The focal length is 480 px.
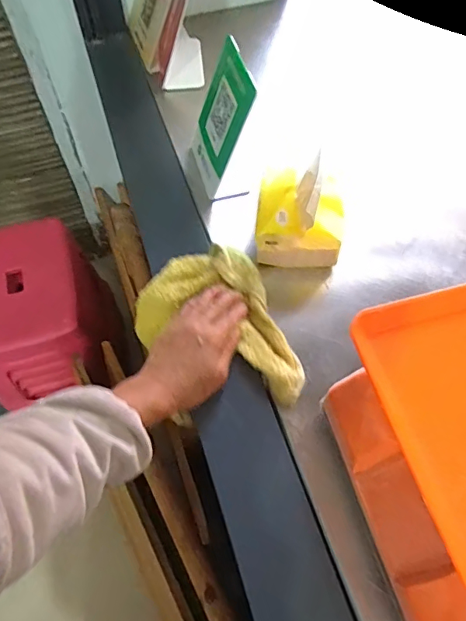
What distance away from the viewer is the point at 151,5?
2.427ft

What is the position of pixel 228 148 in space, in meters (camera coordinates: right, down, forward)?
(-0.005, -0.189, 0.564)

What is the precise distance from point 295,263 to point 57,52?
2.519ft

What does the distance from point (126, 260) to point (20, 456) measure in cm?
59.0

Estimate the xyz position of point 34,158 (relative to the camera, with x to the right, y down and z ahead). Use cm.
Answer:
(-49.9, -38.2, 121.9)

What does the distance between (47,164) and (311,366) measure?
1020 mm

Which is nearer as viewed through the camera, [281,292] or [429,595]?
[429,595]

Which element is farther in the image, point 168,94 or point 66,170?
point 66,170

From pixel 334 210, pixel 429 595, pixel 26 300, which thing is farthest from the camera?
pixel 26 300

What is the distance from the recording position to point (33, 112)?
1.103 metres

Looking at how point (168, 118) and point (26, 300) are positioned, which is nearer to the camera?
point (168, 118)

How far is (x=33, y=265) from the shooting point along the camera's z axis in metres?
0.957

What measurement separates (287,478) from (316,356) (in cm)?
13.2

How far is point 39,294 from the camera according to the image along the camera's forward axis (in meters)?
0.940

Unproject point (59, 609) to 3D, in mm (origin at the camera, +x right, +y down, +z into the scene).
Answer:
(-362, 625, 1012)

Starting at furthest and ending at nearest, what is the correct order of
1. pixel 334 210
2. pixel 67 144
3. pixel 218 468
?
pixel 67 144
pixel 334 210
pixel 218 468

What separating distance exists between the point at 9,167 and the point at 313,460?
1.121 metres

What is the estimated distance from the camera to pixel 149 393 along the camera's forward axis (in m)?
0.443

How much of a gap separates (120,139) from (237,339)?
1.191 ft

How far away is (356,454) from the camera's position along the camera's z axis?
0.415 m

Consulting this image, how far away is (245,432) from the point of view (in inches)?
18.69

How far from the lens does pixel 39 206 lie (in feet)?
4.409

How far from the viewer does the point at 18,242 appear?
970 millimetres
